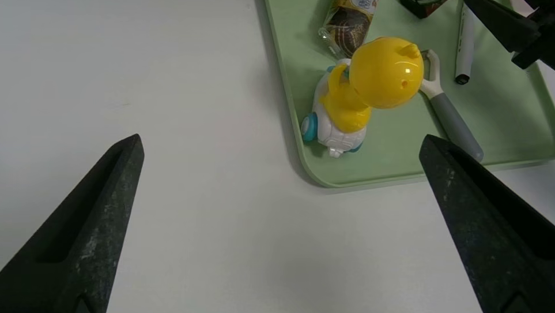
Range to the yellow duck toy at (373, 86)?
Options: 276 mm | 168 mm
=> 276 mm
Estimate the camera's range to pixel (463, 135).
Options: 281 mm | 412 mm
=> 412 mm
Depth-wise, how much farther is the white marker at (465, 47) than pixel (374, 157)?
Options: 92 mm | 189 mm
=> 92 mm
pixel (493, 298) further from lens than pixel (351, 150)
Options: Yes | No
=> No
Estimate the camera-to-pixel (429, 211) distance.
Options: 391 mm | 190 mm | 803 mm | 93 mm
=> 391 mm
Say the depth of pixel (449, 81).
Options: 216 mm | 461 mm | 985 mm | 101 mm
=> 461 mm
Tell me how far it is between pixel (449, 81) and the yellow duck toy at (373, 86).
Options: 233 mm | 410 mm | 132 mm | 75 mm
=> 233 mm
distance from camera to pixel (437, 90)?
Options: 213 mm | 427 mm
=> 427 mm
